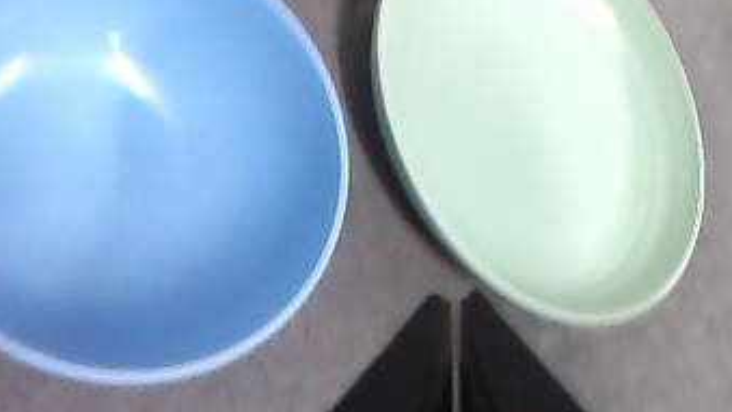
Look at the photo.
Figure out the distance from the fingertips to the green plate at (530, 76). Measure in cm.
Roughly 34.7 cm

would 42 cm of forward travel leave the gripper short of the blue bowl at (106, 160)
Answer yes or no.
No

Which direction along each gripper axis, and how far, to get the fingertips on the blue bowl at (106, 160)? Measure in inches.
Left: 4.6 in; down: 2.5 in; forward: 7.4 in

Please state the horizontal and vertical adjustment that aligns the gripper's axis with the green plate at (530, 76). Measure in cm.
Right: 3.4 cm; down: 8.7 cm

